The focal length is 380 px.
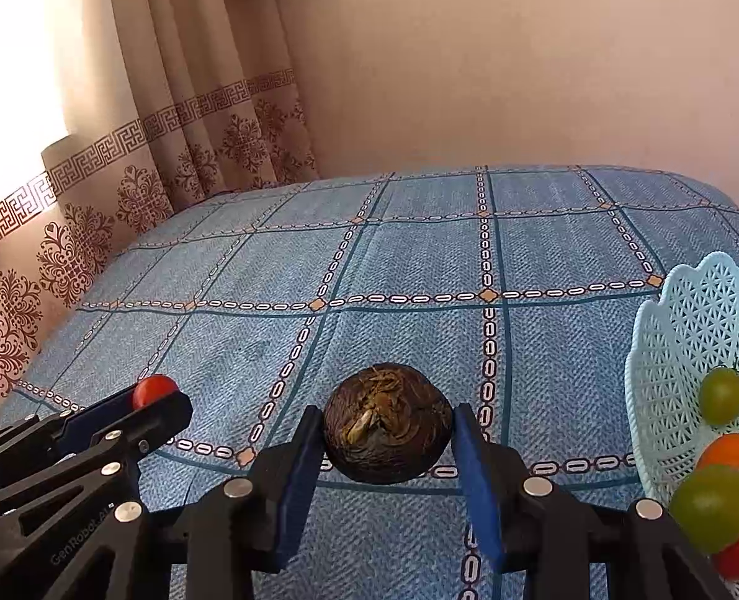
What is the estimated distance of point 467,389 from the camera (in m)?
0.200

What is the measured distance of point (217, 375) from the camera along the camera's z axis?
25.0cm

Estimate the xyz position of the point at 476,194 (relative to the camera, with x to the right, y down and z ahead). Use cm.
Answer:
(11.5, -11.6, 39.6)

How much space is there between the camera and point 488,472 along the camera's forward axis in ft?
0.263

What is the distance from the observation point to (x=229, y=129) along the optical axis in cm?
75.4

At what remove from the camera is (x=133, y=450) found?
117 mm

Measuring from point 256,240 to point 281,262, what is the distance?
0.063m

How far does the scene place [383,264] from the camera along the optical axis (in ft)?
1.008

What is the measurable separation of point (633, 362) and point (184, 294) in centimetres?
36.0

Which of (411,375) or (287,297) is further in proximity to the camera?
(287,297)

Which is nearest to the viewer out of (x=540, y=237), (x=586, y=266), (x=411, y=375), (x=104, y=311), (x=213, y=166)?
(x=411, y=375)

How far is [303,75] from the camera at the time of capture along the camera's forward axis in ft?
3.274

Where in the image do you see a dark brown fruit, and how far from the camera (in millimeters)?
(388, 431), 103 millimeters

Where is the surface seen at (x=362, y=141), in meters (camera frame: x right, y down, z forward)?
(-0.024, -0.485, 1.096)

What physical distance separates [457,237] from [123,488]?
0.989 ft

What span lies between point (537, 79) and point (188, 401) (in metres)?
1.085

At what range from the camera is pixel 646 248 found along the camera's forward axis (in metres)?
0.246

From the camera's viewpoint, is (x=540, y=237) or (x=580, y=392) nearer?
(x=580, y=392)
